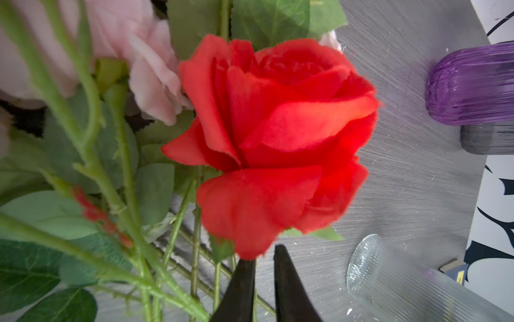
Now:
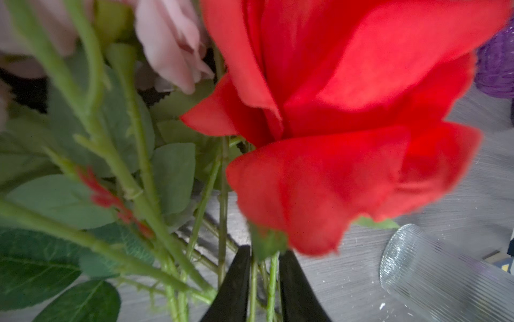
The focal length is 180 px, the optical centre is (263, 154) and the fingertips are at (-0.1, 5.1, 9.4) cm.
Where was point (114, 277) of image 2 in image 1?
[92, 285]
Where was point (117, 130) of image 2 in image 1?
[105, 152]
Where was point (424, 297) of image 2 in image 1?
[384, 301]
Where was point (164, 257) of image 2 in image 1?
[141, 265]
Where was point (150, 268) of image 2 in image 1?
[128, 275]
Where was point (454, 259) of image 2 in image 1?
[408, 266]
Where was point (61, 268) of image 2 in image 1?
[41, 276]
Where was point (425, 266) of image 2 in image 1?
[386, 274]
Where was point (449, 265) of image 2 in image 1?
[404, 272]
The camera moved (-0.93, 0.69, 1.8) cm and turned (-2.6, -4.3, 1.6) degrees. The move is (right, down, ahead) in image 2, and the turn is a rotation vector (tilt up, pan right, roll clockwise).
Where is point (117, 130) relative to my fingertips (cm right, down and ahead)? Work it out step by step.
Match in image 1: (105, 152)
Lens distortion: small
Without the rotation = (105, 152) rotated by (2.6, 4.3, -1.6) degrees = (127, 148)
Parallax in y = 148 - 130 = 18 px
Pixels from centre = 148 - 154 = -6 px
Depth = (focal length × move down - pixels from centre × move ahead) / parallax = (180 × 0.69 - (-6) × 1.8) / 18 = (124.2 - (-10.8)) / 18 = 135 / 18 = 7.5 cm
Right of the camera = (x - centre x) × depth / focal length = (117 - 263) × 7.5 / 180 = -6.1 cm
Down from the camera = (y - centre y) × depth / focal length = (130 - 154) × 7.5 / 180 = -1.0 cm
Offset = (right, down, depth) - fingertips = (-6.1, -1.0, 7.5) - (-0.1, 5.1, 9.4) = (-6.0, -6.1, -1.9) cm
If I closed now, would that point be between the fingertips? no
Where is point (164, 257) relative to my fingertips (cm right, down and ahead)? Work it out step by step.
Match in image 1: (141, 265)
Lens distortion: small
Without the rotation = (141, 265) rotated by (2.6, 4.3, -1.6) degrees = (165, 252)
Parallax in y = 252 - 257 = -5 px, too small to triangulate
Estimated depth ≈ 8.8 cm
Right of the camera ≈ -4.9 cm
Down from the camera ≈ 4.7 cm
Offset = (right, down, depth) - fingertips = (-4.9, 4.7, 8.8) - (-0.1, 5.1, 9.4) = (-4.8, -0.4, -0.6) cm
If I closed now, would that point be between the fingertips? maybe
